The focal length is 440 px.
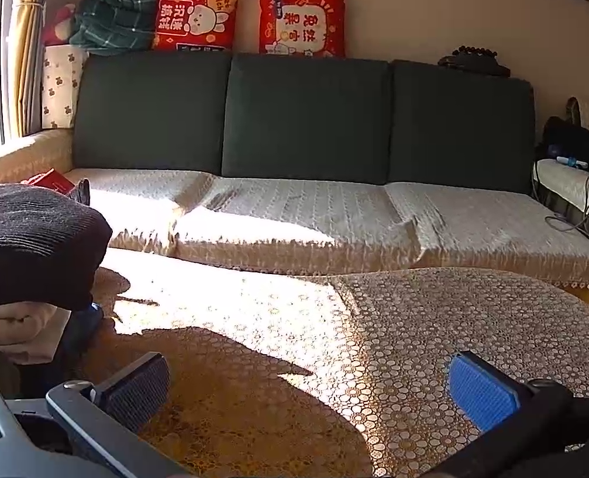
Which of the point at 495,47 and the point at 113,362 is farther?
the point at 495,47

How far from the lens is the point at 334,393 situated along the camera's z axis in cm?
50.1

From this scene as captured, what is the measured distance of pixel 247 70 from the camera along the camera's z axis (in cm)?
153.6

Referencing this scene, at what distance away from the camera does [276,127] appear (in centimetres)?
154.8

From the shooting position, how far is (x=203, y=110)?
1.556 metres

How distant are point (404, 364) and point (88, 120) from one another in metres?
1.518

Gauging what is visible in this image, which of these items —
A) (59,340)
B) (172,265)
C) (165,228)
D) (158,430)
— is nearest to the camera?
(158,430)

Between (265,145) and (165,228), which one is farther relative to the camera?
(265,145)

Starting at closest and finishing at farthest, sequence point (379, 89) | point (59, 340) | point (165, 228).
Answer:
point (59, 340)
point (165, 228)
point (379, 89)

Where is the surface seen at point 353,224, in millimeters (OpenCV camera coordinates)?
(153, -38, 1136)

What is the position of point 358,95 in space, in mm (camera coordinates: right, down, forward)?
(231, -525, 1532)

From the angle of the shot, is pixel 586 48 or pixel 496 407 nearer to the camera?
pixel 496 407

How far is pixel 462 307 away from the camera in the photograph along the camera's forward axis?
69.1cm

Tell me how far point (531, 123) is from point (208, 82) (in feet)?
4.176

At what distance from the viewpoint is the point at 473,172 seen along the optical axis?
1569mm

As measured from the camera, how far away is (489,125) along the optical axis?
154.1cm

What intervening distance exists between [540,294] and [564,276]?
45.7 cm

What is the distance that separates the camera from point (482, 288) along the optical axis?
2.489 ft

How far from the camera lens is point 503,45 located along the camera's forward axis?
1.576m

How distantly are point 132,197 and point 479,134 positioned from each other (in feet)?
4.140

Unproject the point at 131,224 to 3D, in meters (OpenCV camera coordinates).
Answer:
(-0.426, -0.039, 1.096)

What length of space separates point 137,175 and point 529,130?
1.512 metres

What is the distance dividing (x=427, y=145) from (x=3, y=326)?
1.486 meters
